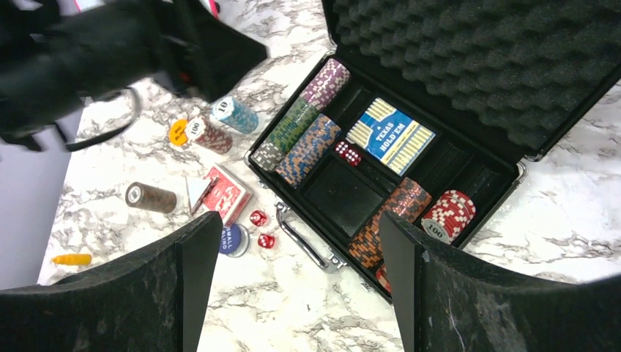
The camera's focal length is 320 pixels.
the lid at [505, 65] lateral side relative to the gripper: Right.
forward TCP travel left to the lid at [505, 65]: 172 millimeters.
